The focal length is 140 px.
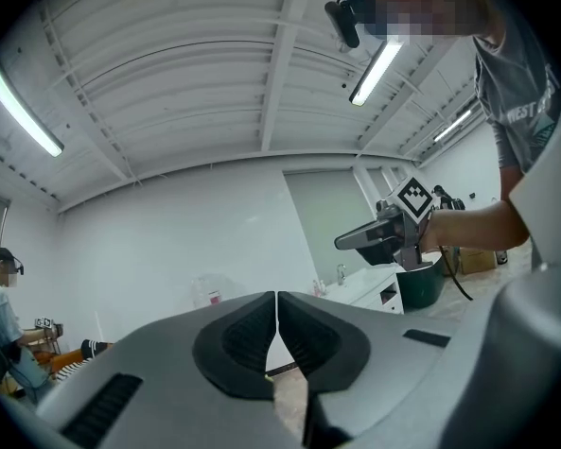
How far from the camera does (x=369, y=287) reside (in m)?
1.163

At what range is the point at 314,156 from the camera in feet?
7.135

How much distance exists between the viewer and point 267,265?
147.7 cm

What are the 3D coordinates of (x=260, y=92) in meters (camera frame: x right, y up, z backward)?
(-0.191, 1.307, -1.088)

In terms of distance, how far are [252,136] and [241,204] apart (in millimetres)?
890

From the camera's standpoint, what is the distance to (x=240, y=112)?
123.5cm

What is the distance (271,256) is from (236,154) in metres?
1.279

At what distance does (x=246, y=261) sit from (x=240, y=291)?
0.315 meters

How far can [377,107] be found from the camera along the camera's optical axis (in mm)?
1510

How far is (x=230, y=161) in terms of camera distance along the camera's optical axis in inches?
69.64

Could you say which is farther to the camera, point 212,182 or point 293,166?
point 293,166

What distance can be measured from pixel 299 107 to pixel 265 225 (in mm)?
1460

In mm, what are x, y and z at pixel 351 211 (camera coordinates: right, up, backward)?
(1177, 217, -2218)

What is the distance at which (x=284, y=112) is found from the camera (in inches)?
55.27

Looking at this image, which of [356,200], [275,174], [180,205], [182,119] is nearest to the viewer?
[182,119]

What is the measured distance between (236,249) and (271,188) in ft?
2.832

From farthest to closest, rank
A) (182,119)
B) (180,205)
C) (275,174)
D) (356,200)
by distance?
(356,200) → (275,174) → (180,205) → (182,119)

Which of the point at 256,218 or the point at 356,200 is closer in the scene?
the point at 256,218

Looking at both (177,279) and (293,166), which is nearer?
(177,279)

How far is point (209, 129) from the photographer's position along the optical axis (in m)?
1.297

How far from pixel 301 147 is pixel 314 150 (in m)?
0.242

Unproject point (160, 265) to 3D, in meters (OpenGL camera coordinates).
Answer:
(-1.261, -0.435, -1.203)

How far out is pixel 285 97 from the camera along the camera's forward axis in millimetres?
1220
